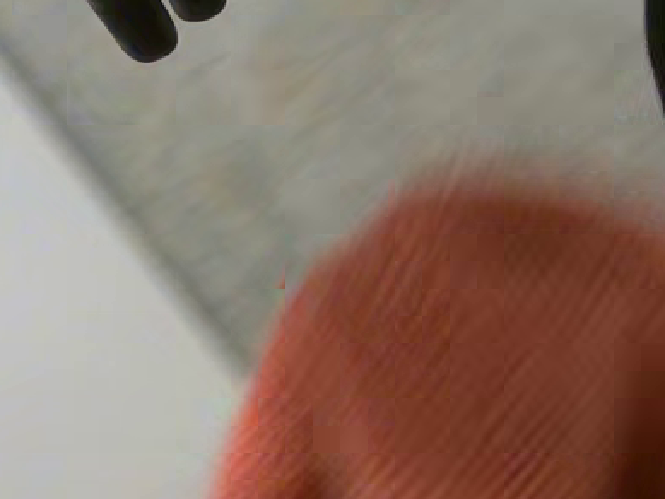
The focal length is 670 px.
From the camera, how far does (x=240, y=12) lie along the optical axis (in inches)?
20.35

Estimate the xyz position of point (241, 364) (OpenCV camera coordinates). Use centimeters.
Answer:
(-7.1, 9.2, 55.1)

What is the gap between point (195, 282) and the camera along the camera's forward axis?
0.551m

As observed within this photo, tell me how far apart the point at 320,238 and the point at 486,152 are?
14.3cm

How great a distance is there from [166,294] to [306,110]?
0.187 metres

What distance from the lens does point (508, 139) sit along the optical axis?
0.486 m

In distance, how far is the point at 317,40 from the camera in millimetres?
506

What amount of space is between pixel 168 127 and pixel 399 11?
0.666 feet

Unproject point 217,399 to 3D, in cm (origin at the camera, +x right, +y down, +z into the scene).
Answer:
(-9.0, 11.9, 55.5)

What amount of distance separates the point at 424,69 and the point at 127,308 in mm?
303

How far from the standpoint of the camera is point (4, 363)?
23.02 inches

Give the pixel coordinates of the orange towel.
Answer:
(532, 428)

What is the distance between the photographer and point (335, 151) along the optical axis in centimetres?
51.4

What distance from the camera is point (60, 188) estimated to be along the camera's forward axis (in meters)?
0.560

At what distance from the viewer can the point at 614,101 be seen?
468mm
